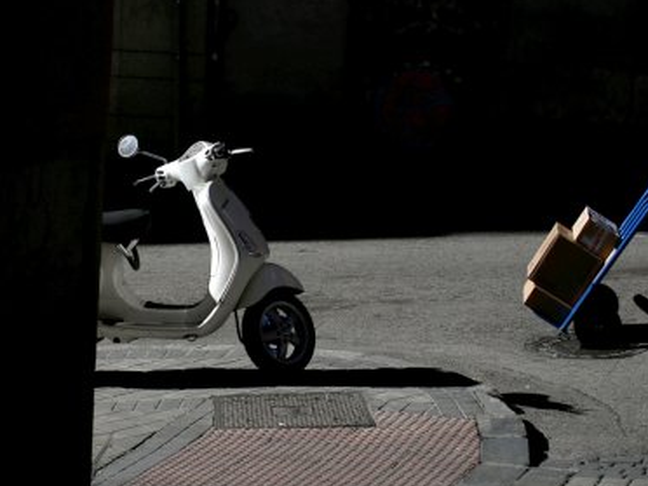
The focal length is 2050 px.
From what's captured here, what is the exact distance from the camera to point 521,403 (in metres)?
9.78

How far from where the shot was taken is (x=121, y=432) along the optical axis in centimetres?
897

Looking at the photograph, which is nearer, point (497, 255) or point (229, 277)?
point (229, 277)

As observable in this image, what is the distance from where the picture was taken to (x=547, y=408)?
9669 millimetres

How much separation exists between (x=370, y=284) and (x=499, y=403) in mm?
3877

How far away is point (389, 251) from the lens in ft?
48.8

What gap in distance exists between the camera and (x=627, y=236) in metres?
11.1

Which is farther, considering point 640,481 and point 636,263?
point 636,263

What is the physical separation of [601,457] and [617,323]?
2550 millimetres

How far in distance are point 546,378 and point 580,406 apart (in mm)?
709

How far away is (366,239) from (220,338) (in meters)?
4.07

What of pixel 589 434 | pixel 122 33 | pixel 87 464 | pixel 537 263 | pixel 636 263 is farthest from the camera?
pixel 122 33

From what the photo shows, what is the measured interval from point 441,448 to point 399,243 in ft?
22.2

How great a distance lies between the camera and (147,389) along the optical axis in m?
9.99

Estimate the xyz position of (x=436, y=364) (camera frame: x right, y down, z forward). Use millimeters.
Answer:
(587, 637, 10685)

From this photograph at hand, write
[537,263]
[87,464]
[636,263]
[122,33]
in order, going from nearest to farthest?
[87,464] < [537,263] < [636,263] < [122,33]

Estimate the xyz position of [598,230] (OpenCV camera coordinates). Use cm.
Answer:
(147, -7, 1096)

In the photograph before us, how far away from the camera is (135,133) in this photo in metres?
20.1

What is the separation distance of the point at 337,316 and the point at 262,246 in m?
1.91

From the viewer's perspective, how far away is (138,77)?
20.1 meters

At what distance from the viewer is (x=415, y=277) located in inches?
535

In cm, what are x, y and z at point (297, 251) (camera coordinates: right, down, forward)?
(-20, 6, 1489)

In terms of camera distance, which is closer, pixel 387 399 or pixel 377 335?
pixel 387 399
